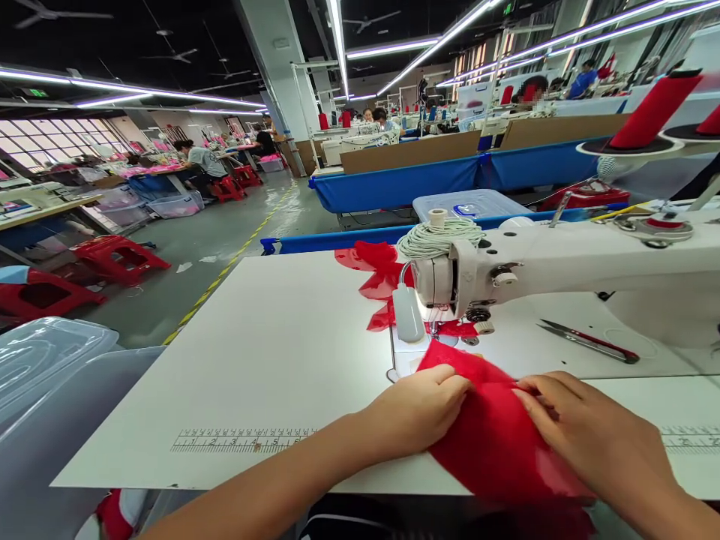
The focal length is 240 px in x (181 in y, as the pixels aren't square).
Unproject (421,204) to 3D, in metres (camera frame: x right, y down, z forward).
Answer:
(0.323, -0.455, 1.237)

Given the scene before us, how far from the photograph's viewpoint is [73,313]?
1.971 meters

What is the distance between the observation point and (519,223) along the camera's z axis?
0.300 meters

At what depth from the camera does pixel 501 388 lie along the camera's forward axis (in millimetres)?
290

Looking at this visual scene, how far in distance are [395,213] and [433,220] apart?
2.024 meters

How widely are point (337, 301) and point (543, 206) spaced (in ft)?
9.150

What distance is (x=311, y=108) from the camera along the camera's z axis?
4.412 meters

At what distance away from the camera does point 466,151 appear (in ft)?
4.944

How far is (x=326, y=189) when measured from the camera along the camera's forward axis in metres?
1.571

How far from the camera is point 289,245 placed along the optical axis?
806 millimetres

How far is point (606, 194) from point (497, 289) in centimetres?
212.3

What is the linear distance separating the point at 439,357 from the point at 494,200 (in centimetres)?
111.3

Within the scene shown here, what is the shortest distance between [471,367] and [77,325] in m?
1.090

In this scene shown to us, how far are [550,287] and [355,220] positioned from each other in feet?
6.770

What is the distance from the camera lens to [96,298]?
87.45 inches

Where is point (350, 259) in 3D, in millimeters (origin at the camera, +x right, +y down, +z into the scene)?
(-25, -37, 603)

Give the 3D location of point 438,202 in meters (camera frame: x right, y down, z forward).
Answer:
(0.409, -0.469, 1.225)

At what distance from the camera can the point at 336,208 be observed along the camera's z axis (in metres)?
1.882
